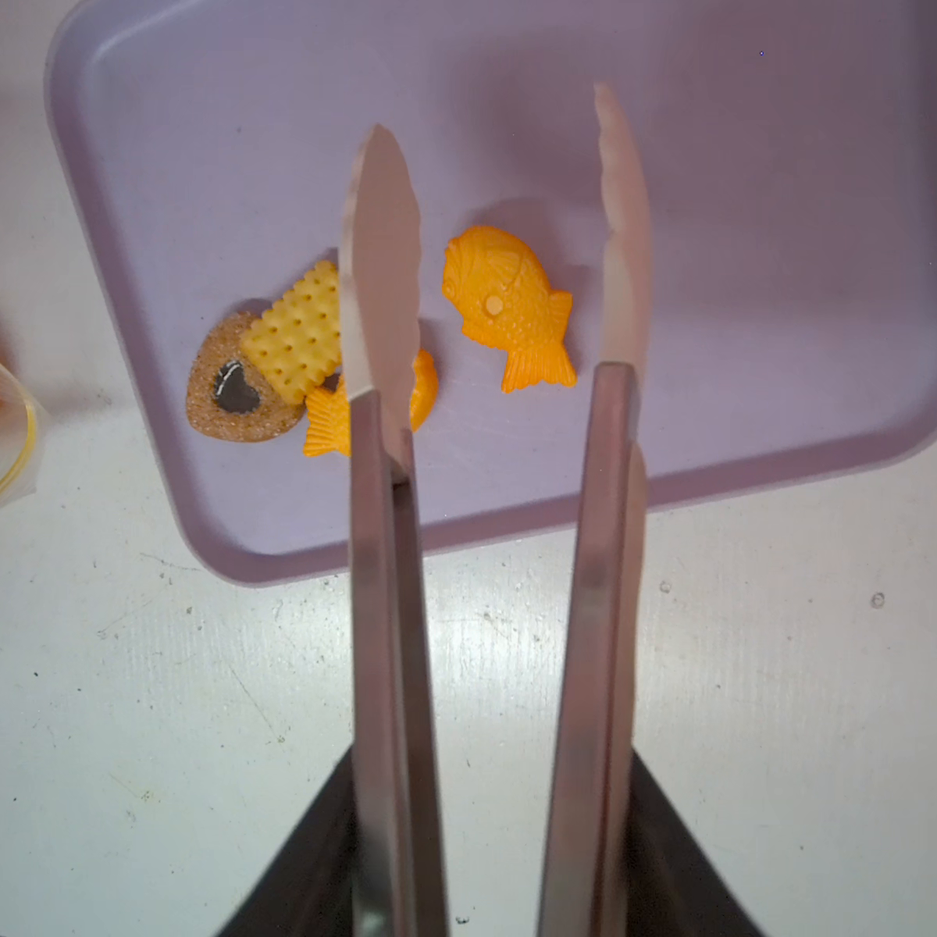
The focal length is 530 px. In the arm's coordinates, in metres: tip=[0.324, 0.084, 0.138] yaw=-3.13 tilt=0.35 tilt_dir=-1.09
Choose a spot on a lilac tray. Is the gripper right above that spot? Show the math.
Lilac tray: at (214, 102)
Going straight down, the gripper lands at: (551, 545)
Gap right in the image ≈ -0.140 m
Gap up in the image ≈ 0.168 m
Image right, in the arm's axes = (cos(yaw), sin(yaw)) = (cos(-3.13), sin(-3.13)) = (-1.000, -0.012)
Image up, in the arm's axes = (-sin(yaw), cos(yaw)) = (0.012, -1.000)
Move = gap right × image right + gap up × image up = -0.140 × (-1.000, -0.012) + 0.168 × (0.012, -1.000) = (0.142, -0.166) m
Goal = tip + move = (0.324, 0.084) + (0.142, -0.166) = (0.466, -0.082) m
Distance to move = √(0.142² + (-0.166)²) = 0.218 m
Lined up (within 0.02 m)? 0.218 ≥ 0.02, so no
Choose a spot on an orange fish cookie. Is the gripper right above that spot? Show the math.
Orange fish cookie: at (515, 314)
Going straight down, the gripper lands at: (551, 545)
Gap right in the image ≈ -0.014 m
Gap up in the image ≈ 0.087 m
Image right, in the arm's axes = (cos(yaw), sin(yaw)) = (cos(-3.13), sin(-3.13)) = (-1.000, -0.012)
Image up, in the arm's axes = (-sin(yaw), cos(yaw)) = (0.012, -1.000)
Move = gap right × image right + gap up × image up = -0.014 × (-1.000, -0.012) + 0.087 × (0.012, -1.000) = (0.015, -0.087) m
Goal = tip + move = (0.324, 0.084) + (0.015, -0.087) = (0.339, -0.003) m
Distance to move = √(0.015² + (-0.087)²) = 0.088 m
Lined up (within 0.02 m)? 0.088 ≥ 0.02, so no
